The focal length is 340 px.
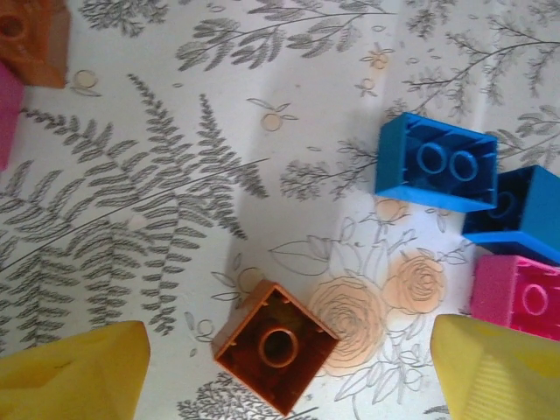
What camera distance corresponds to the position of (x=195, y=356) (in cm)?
12.7

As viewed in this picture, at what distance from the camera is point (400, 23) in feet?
0.558

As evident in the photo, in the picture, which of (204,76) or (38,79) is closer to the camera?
(38,79)

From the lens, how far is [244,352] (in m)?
0.123

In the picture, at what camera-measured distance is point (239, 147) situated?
0.462ft

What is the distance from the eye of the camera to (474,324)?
82 millimetres

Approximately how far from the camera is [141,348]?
0.092 metres

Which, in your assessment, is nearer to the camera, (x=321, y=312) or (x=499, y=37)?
(x=321, y=312)

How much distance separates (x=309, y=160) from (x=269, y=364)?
0.083 meters

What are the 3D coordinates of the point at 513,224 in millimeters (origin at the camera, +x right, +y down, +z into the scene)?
(97, 6, 142)

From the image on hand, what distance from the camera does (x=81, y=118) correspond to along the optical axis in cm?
12.6

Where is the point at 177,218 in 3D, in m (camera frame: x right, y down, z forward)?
(-0.041, 0.003, 0.131)

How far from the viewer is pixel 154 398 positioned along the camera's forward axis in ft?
0.399

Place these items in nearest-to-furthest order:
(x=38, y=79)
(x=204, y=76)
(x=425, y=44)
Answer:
1. (x=38, y=79)
2. (x=204, y=76)
3. (x=425, y=44)

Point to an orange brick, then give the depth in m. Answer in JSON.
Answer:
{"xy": [276, 346], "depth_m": 0.123}

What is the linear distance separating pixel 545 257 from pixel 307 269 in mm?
105

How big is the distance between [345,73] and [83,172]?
0.119 metres
